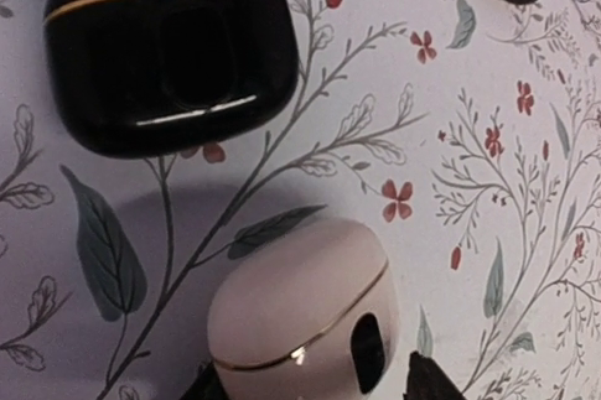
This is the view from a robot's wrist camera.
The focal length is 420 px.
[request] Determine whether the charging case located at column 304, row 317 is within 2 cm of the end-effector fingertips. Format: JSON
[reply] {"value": false}
